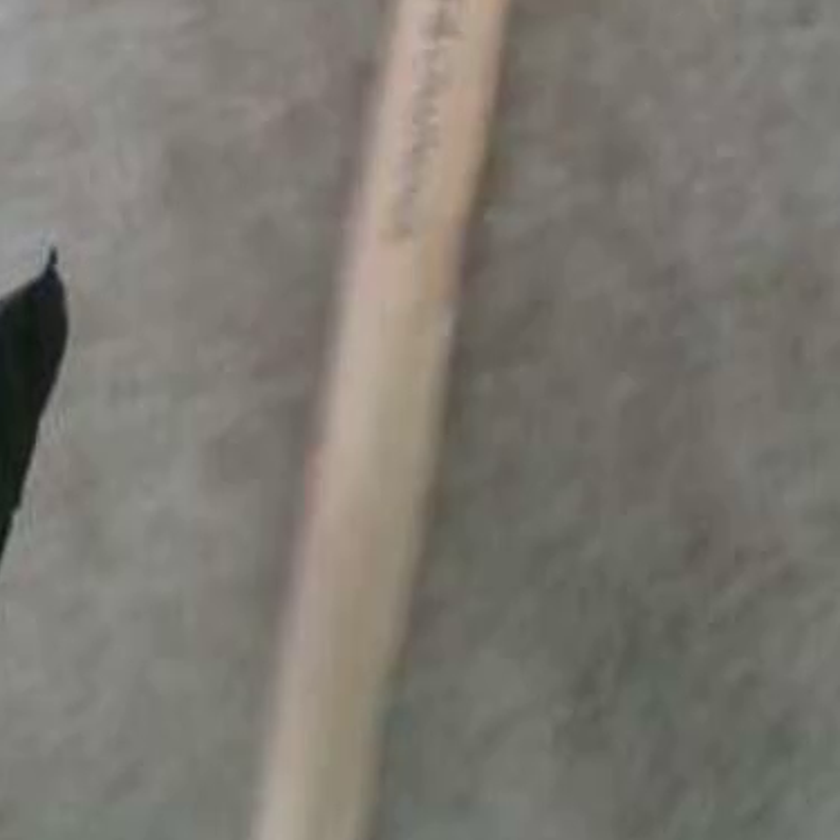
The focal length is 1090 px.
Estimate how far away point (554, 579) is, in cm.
16.4
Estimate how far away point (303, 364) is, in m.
0.173
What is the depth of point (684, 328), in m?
0.163
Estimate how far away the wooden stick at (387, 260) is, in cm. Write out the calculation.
Real size ≈ 1.8 cm
Edges: (346, 253), (463, 274)
Apparent size = √((463 − 346)² + (274 − 253)²) = 119 px
Distance from the camera = focal length × real size ÷ apparent size = 1090 × 1.8 ÷ 119 = 16.5 cm
